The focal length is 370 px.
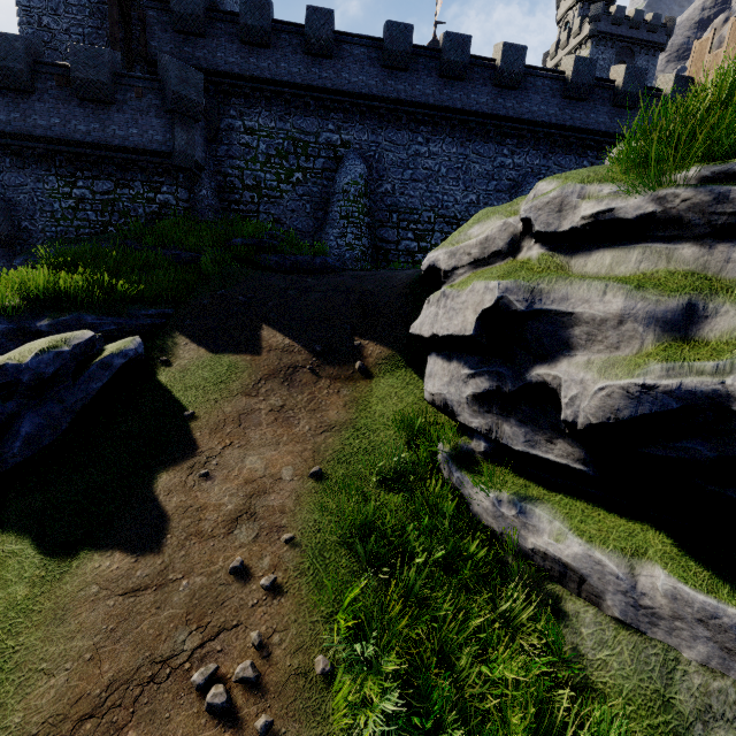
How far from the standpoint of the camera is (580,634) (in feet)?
16.1

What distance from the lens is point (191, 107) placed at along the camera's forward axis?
15828mm

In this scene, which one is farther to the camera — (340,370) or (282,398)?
(340,370)

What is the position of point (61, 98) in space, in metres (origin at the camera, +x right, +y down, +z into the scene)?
(-12.63, -11.11, 15.16)

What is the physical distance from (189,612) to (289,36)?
76.8 feet

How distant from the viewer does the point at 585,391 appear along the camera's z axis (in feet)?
14.7

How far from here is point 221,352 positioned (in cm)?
1017

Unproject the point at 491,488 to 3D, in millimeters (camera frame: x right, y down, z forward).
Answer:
(2046, 1989, 6090)

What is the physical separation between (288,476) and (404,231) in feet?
58.1

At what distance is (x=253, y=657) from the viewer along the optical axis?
14.8 ft

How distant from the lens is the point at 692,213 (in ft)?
14.2

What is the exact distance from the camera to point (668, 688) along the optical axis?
422cm

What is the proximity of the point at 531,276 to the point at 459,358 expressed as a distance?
6.29ft

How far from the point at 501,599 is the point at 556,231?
558 centimetres

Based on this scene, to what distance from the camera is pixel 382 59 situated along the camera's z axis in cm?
1861

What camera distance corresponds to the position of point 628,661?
449 centimetres

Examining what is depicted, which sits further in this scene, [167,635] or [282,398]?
[282,398]

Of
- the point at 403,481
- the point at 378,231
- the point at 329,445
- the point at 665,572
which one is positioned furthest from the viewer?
the point at 378,231

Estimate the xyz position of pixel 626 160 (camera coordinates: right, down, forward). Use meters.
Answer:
(3.38, -2.72, 4.82)

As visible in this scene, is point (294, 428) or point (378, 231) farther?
point (378, 231)

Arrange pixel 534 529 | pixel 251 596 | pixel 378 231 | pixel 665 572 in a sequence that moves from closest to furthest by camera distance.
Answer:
pixel 665 572 < pixel 251 596 < pixel 534 529 < pixel 378 231

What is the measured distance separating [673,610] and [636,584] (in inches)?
15.0

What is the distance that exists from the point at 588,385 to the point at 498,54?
22.4 metres
